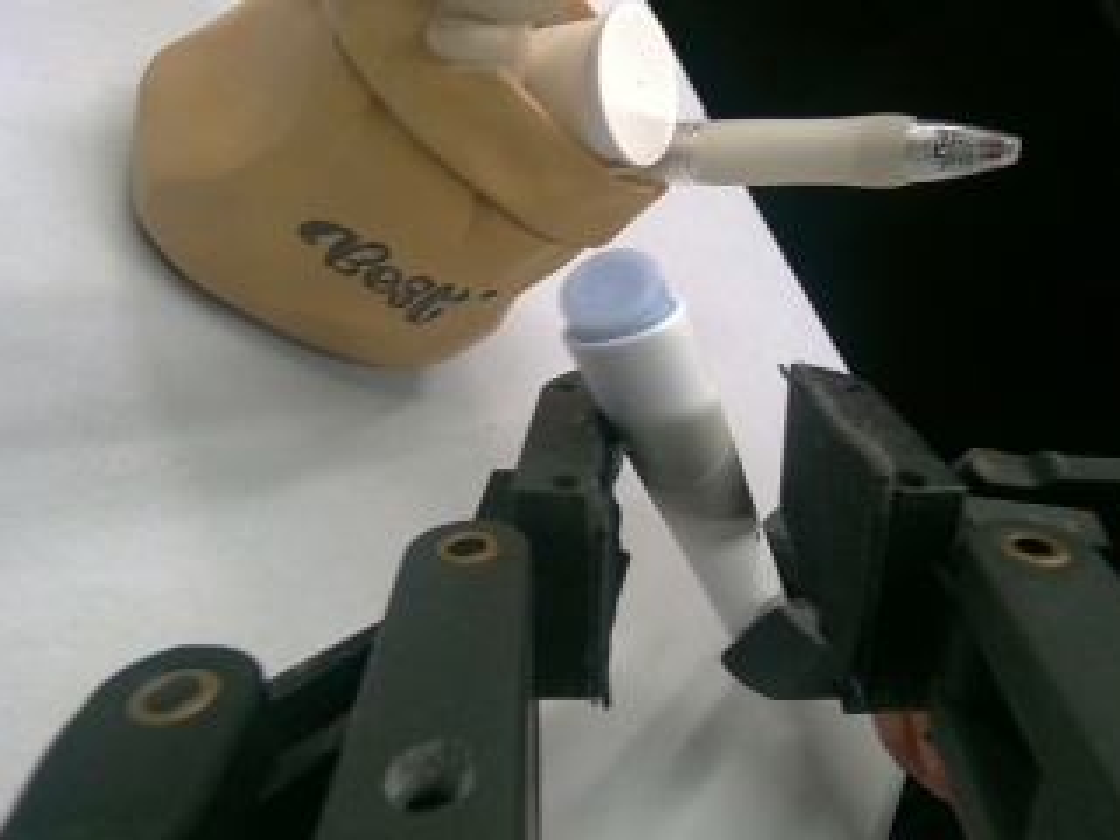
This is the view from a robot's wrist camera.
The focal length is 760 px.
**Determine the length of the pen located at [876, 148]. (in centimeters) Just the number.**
6.1

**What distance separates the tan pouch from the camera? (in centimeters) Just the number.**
13.1

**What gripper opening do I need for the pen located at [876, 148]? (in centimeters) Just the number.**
1.0

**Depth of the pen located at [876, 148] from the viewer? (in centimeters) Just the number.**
12.4

